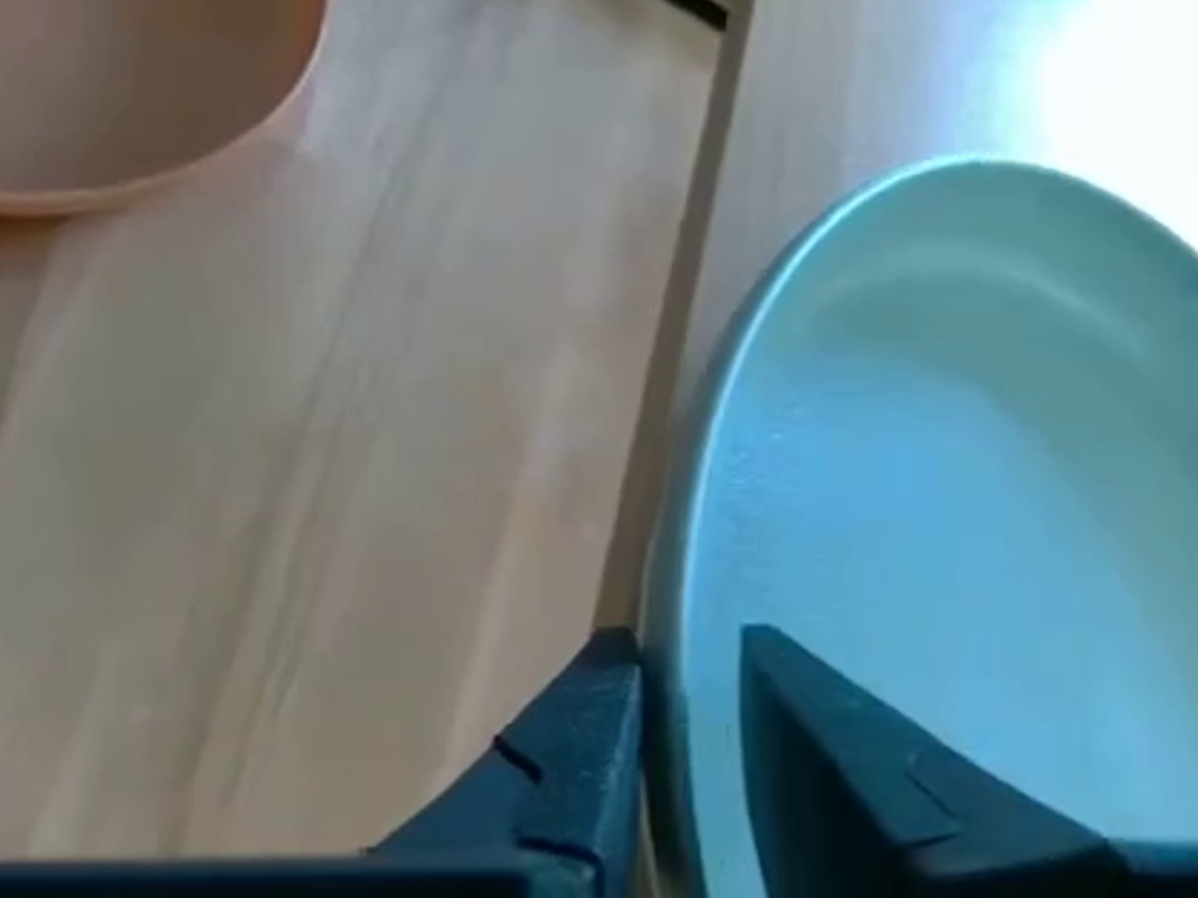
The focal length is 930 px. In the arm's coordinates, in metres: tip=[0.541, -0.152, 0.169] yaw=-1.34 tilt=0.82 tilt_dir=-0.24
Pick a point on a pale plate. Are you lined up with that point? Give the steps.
Pale plate: pixel (1027, 493)
Where the gripper would land if lowered straight down: (669, 675)
Error right in the picture: about 0.079 m
Error up in the picture: about 0.041 m
Picture right, in the arm's axes = (cos(yaw), sin(yaw)) = (cos(-1.34), sin(-1.34)) = (0.229, -0.973)
Picture up, in the arm's axes = (-sin(yaw), cos(yaw)) = (0.973, 0.229)
Move = error right * picture right + error up * picture up = 0.079 * (0.229, -0.973) + 0.041 * (0.973, 0.229) = (0.058, -0.067) m
Goal = tip + move = (0.541, -0.152) + (0.058, -0.067) = (0.599, -0.219) m
Distance to move = sqrt(0.058^2 + (-0.067)^2) = 0.089 m
Lined up (within 0.02 m)? 0.089 >= 0.02, so no
